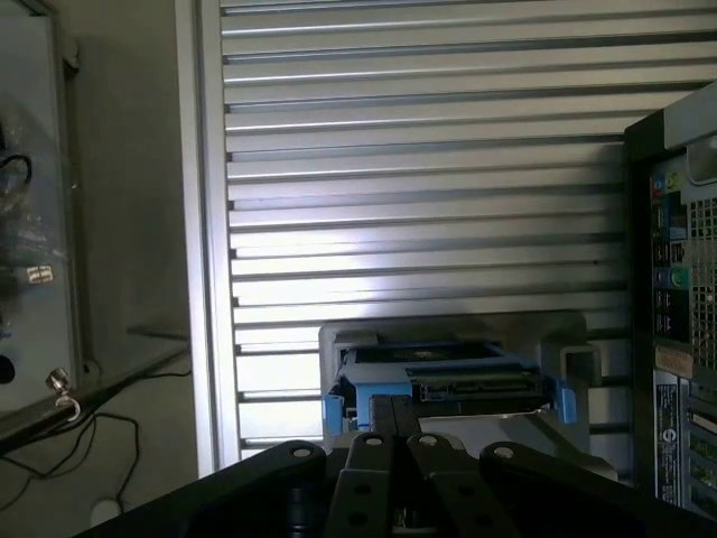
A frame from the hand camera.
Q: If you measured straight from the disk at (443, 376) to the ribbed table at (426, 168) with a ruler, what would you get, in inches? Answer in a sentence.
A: My estimate is 7.5 inches.
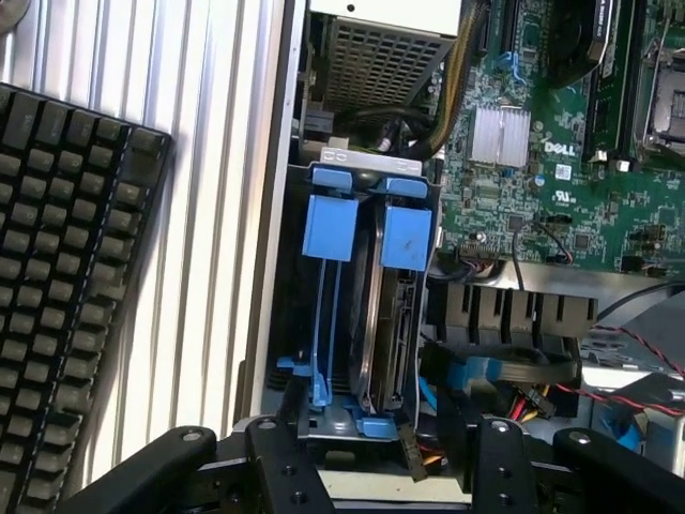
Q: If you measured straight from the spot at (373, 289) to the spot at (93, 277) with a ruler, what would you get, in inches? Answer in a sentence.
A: My estimate is 8.4 inches.
